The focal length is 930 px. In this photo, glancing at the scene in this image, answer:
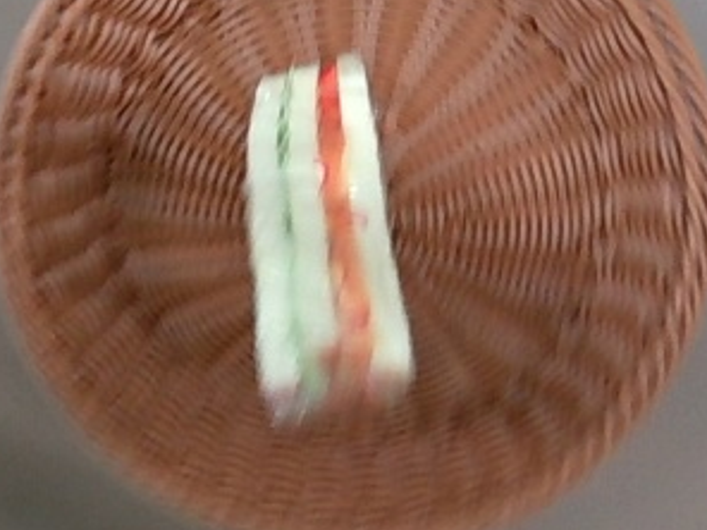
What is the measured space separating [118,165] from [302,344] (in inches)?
6.20

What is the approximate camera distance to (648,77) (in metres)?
0.361

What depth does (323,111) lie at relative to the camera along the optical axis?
0.370 metres

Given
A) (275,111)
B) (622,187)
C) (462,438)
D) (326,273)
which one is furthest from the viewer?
(462,438)

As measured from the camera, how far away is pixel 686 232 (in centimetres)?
36.9

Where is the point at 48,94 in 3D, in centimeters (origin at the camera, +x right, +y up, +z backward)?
(-12.2, 6.8, -37.2)

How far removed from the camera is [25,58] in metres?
0.358

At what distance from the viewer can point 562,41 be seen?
38.9 cm

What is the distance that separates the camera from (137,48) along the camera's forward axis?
1.292ft

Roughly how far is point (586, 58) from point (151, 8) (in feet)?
0.592

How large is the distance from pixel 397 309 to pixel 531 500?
0.133 metres

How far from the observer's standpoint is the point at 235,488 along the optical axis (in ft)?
1.357

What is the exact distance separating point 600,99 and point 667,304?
0.090 m

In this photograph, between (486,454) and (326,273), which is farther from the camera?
(486,454)

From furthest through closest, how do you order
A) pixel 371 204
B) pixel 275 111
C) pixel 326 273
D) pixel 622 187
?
pixel 622 187, pixel 275 111, pixel 371 204, pixel 326 273

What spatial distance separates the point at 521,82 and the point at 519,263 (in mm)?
80

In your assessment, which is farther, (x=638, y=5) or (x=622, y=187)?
(x=622, y=187)

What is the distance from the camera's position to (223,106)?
16.07 inches

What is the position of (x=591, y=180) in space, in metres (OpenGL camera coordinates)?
(0.104, 0.037, -0.406)

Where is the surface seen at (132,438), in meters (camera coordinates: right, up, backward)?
(-0.097, -0.076, -0.404)

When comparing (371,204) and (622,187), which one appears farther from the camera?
(622,187)

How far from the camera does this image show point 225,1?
394 millimetres

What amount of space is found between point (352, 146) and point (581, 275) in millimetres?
130
